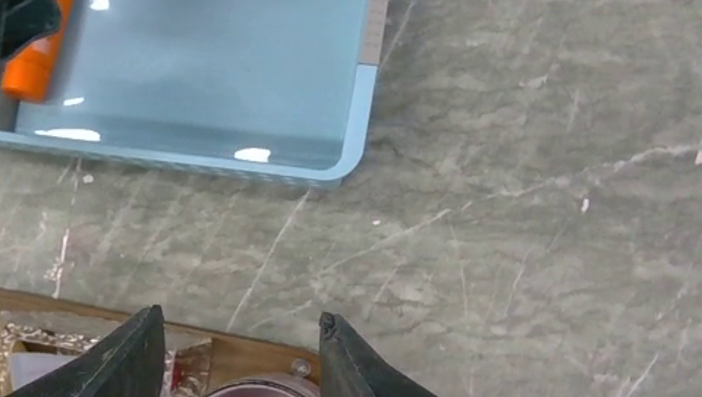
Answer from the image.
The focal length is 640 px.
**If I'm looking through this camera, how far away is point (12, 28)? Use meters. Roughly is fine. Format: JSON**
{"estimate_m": 0.30}

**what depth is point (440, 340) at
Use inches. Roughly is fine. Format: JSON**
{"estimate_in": 16}

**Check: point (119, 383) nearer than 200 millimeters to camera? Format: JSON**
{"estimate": true}

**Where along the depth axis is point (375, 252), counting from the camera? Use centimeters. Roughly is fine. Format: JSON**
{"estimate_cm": 42}

